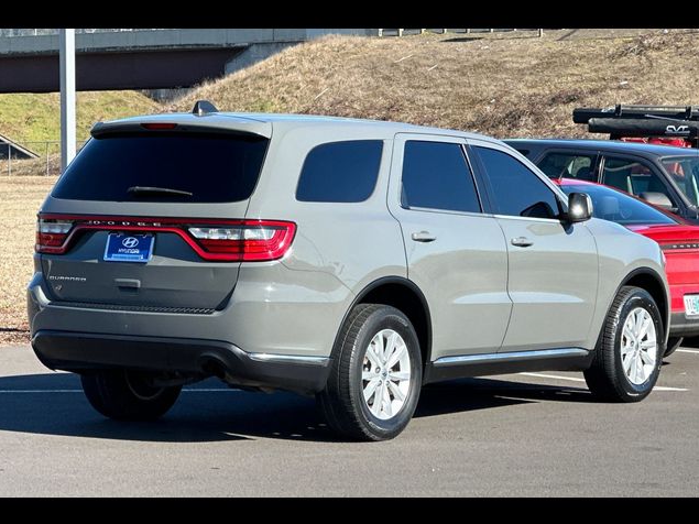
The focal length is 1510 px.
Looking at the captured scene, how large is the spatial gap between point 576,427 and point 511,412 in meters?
0.77

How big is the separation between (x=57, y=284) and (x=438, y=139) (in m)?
2.49

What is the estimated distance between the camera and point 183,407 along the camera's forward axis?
1009 cm

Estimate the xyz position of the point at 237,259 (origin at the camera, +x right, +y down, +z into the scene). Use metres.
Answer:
(-0.60, -0.01, 8.01)

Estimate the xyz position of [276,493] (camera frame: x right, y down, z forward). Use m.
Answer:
(-0.34, 1.08, 7.02)

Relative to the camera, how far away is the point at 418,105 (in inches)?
2418

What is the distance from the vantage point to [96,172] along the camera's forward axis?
28.6 feet

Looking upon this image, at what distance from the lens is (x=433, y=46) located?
229 feet

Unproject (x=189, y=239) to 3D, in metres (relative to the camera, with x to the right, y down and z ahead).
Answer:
(-0.86, -0.12, 8.11)

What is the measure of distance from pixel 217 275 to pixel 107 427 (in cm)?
163

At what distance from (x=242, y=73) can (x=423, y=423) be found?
2472 inches

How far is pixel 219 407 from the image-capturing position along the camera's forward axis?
33.1 feet

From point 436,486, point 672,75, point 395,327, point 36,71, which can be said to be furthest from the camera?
point 36,71

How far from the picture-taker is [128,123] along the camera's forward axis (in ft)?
28.5

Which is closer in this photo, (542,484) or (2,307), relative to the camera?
(542,484)

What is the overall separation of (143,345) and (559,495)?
246 centimetres

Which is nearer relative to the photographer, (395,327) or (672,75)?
(395,327)

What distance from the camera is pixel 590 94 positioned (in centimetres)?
5660

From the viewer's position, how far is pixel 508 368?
9.63 metres

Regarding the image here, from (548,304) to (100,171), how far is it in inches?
121

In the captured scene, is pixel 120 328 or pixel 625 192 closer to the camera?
pixel 120 328

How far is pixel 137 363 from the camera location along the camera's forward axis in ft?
27.1

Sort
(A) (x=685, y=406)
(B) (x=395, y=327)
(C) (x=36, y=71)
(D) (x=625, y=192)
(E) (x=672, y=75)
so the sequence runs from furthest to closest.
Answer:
1. (C) (x=36, y=71)
2. (E) (x=672, y=75)
3. (D) (x=625, y=192)
4. (A) (x=685, y=406)
5. (B) (x=395, y=327)
